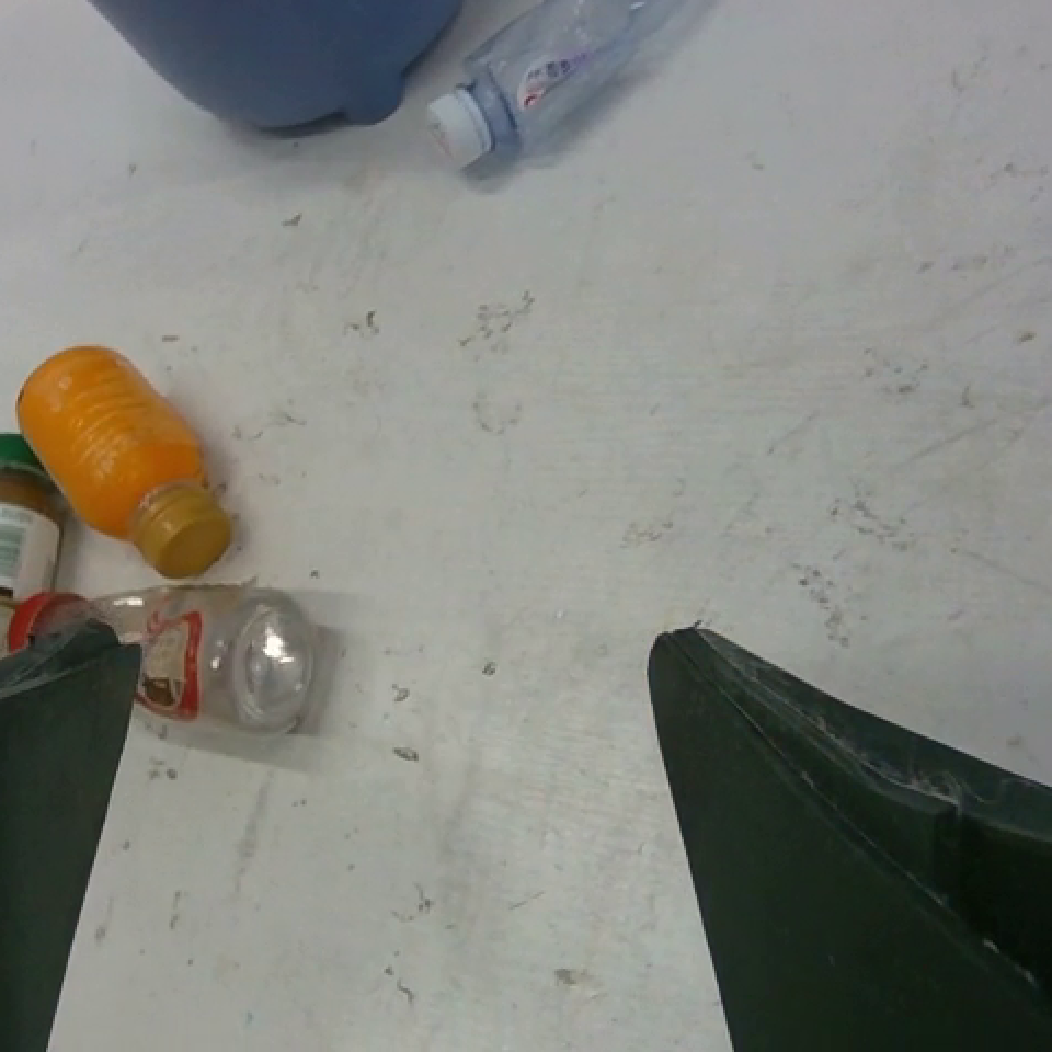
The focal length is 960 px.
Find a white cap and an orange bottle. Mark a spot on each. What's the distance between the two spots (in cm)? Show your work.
White cap: at (456, 119), depth ≈ 43.1 cm
Orange bottle: at (115, 443), depth ≈ 41.8 cm
Offset across the image ≈ 21.2 cm
Depth offset = 43.1 − 41.8 = 1.3 cm
Total distance = √(offset across the image² + depth offset²) = √(21.2² + 1.3²) = 21.2 cm
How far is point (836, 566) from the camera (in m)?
0.321
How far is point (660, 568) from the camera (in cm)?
34.7
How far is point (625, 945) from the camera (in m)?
0.302
